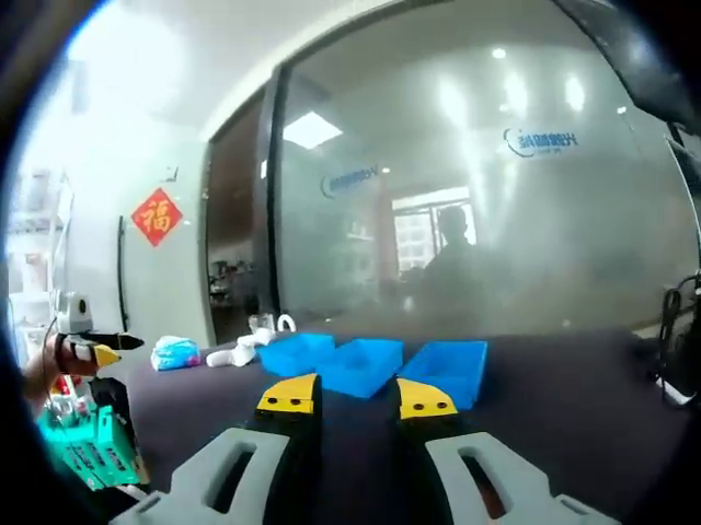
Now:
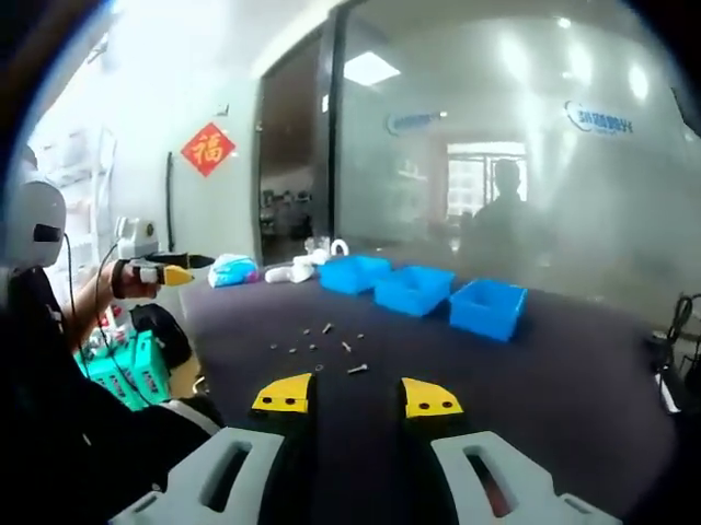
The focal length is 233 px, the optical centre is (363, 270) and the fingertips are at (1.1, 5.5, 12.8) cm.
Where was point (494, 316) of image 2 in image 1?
[454, 383]
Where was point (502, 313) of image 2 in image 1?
[462, 378]
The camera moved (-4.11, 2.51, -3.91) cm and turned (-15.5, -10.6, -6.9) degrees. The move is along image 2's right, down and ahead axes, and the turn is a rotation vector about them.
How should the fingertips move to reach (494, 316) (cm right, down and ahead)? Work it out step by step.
Same point in image 1: (454, 383)
Lens distortion: too large to triangulate
Depth by eye ≈ 31.3 cm
Right of the camera ≈ 20.2 cm
Down from the camera ≈ 7.2 cm
From the fingertips = (right, down, depth) − fingertips = (20.2, 7.2, 31.3) − (1.1, 5.5, 12.8) = (19.1, 1.7, 18.5) cm
Is that point where the fingertips would close? no
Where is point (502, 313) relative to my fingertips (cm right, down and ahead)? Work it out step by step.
Same point in image 1: (462, 378)
Lens distortion: too large to triangulate
Depth by eye ≈ 30.4 cm
Right of the camera ≈ 21.1 cm
Down from the camera ≈ 6.6 cm
From the fingertips = (right, down, depth) − fingertips = (21.1, 6.6, 30.4) − (1.1, 5.5, 12.8) = (20.0, 1.1, 17.6) cm
Is that point where the fingertips would close? no
